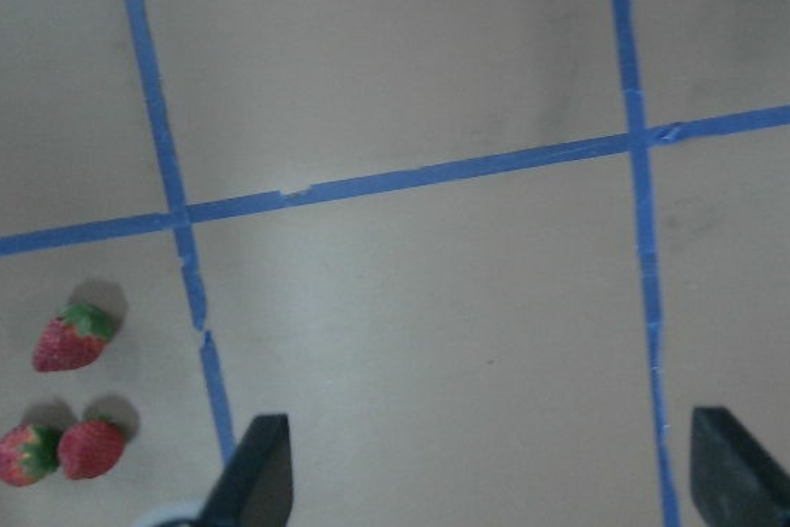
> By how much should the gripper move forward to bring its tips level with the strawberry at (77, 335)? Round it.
16 cm.
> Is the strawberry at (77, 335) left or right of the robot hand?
Left.
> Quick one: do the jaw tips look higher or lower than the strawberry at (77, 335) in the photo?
Lower.
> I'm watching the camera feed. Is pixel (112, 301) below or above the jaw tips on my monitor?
Above.
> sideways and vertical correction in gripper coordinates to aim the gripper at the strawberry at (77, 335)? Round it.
Left: 19 cm / down: 3 cm.
